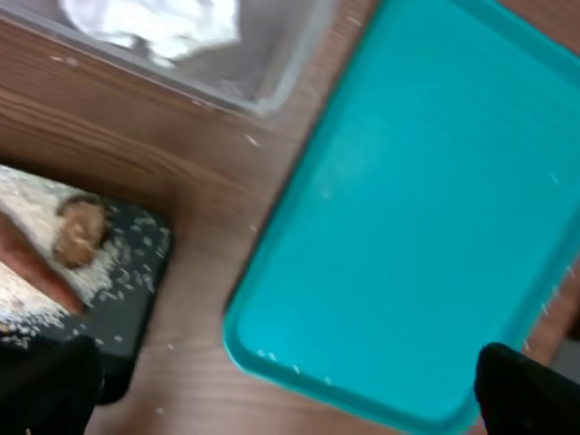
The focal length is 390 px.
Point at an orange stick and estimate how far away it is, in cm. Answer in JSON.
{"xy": [24, 259], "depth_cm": 33.0}
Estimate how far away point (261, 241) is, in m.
0.38
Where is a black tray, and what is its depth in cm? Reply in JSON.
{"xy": [138, 317], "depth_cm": 37.4}
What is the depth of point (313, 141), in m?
0.36
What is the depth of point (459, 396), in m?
0.44
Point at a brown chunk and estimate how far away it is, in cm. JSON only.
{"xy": [79, 230], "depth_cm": 32.8}
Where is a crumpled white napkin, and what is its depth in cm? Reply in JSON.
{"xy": [157, 23], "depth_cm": 30.6}
